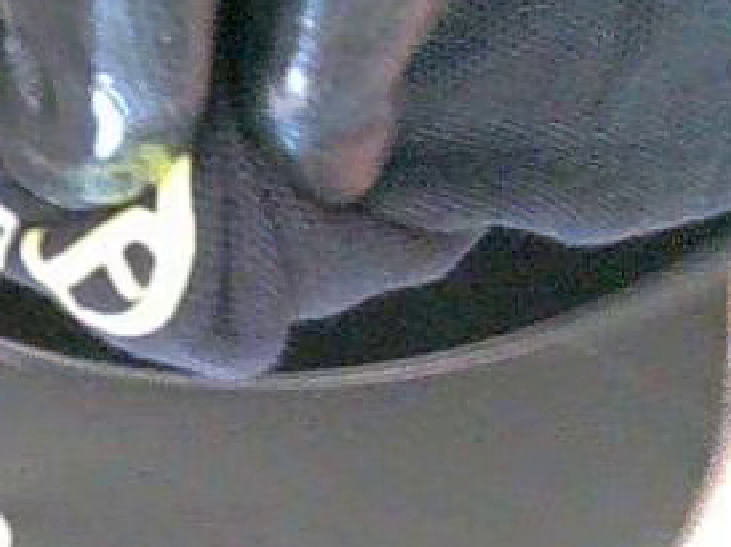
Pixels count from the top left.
> Give me the depth of the spot at pixel (310,473). Answer in centimeters. A rough figure will do. Don't use digits.
thirty-three centimetres
> Pick the nearer of the spot at pixel (33,422) and the spot at pixel (252,244).
the spot at pixel (252,244)
> How far is the spot at pixel (166,537) from me, looking through this camera (centimeters)? A rough figure will do. Don't use digits.
thirty-one centimetres
> The spot at pixel (25,241) is how far from the camera (centimeters)? A rough figure will do. Don't use digits.
ten centimetres
> Measure how far the spot at pixel (33,422) and the spot at pixel (25,241) are from each other. Answer in centimeters. A rough figure will do. Don't use digits.
twenty-one centimetres
> Let me know the depth of the spot at pixel (25,60). Answer in centimeters. A rough figure will do. Don't use digits.
seven centimetres
